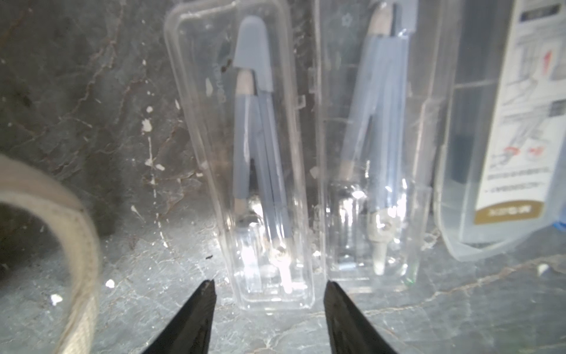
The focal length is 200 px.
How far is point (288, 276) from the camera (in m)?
0.122
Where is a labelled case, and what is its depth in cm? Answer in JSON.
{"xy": [228, 39], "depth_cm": 8.1}
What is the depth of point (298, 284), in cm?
12.3
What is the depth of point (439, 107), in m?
0.084
